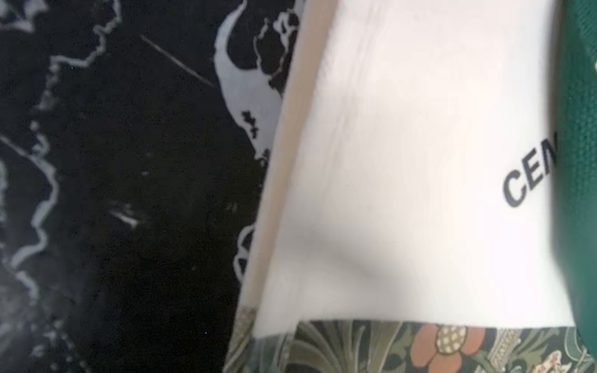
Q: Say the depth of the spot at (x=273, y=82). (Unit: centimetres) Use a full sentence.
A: The spot at (x=273, y=82) sits 10.1 centimeters from the camera.
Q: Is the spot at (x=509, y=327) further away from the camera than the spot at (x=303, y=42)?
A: Yep.
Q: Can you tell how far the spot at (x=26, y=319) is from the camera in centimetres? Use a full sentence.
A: Relative to the camera, the spot at (x=26, y=319) sits at a depth of 9.4 centimeters.
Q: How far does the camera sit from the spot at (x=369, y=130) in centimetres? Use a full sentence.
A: Looking through the camera, the spot at (x=369, y=130) is about 9.9 centimeters away.
